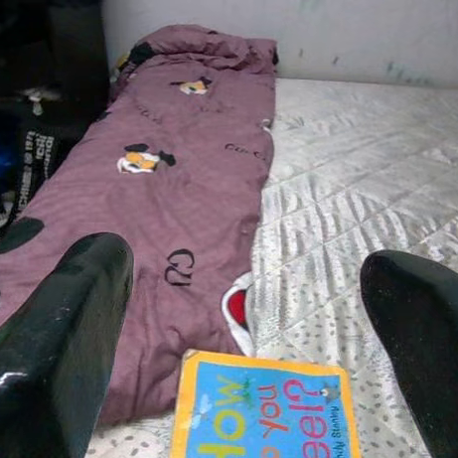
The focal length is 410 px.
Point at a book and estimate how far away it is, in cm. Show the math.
Pixel: (263, 416)
Endpoints: (176, 413), (353, 413)
Apparent size = 353 - 176 = 177 px
True size ≈ 18.2 cm
Depth = focal length × true size / apparent size = 410 × 18.2 / 177 = 42.2 cm
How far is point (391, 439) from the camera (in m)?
0.407
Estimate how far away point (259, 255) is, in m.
0.626
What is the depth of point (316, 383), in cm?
43.9
